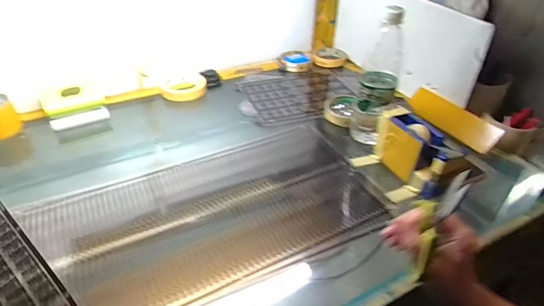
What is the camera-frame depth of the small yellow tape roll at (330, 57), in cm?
95.0
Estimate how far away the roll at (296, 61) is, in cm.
91.9
